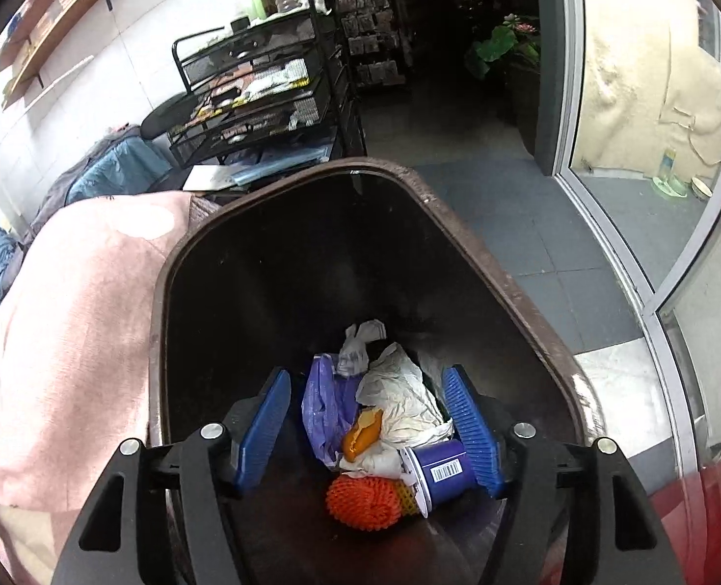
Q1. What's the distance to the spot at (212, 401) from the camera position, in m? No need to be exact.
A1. 0.19m

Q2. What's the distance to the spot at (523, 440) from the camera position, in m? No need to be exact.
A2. 0.07m

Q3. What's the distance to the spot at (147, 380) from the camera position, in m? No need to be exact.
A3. 0.15m

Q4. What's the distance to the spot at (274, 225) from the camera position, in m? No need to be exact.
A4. 0.25m

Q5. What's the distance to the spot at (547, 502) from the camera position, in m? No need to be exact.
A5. 0.04m

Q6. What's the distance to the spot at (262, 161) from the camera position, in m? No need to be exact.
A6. 0.65m

